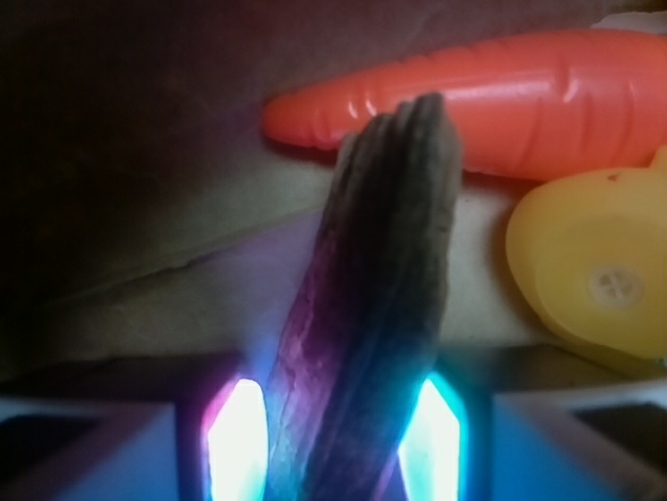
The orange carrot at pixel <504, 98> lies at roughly 47mm from the camera.
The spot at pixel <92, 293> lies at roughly 53mm from the camera.
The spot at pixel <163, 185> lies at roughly 53mm from the camera.
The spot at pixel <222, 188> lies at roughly 55mm from the camera.
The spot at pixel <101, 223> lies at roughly 53mm from the camera.
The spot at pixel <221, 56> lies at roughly 49mm from the camera.
